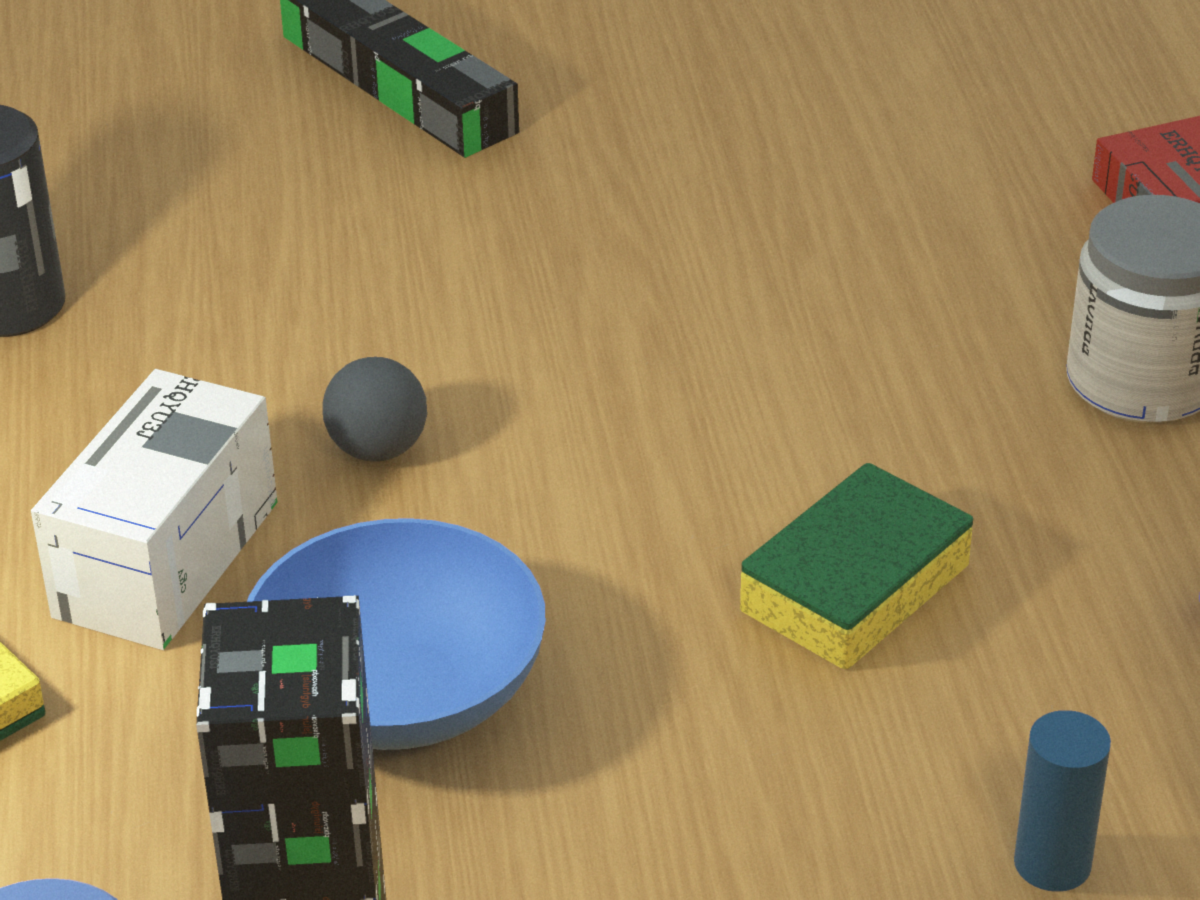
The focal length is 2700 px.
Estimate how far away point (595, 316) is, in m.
1.572
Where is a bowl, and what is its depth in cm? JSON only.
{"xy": [424, 620], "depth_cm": 136.2}
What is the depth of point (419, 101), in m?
1.715
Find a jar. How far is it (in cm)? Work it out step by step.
Pixel: (1139, 311)
Edges: (1133, 197), (1133, 421)
Span in pixels = 421 − 197 = 224 px
Actual span ≈ 12.2 cm
Distance = focal length × actual span / span in pixels = 2700 × 12.2 / 224 = 147.1 cm
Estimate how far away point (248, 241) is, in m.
1.635
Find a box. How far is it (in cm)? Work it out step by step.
Pixel: (156, 508)
Edges: (65, 621), (243, 391)
Span in pixels = √((243 − 65)² + (621 − 391)²) = 291 px
Actual span ≈ 14.9 cm
Distance = focal length × actual span / span in pixels = 2700 × 14.9 / 291 = 138.2 cm
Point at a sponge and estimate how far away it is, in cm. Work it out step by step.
Pixel: (855, 564)
Edges: (809, 508), (905, 619)
Span in pixels = √((905 − 809)² + (619 − 508)²) = 147 px
Actual span ≈ 7.6 cm
Distance = focal length × actual span / span in pixels = 2700 × 7.6 / 147 = 139.6 cm
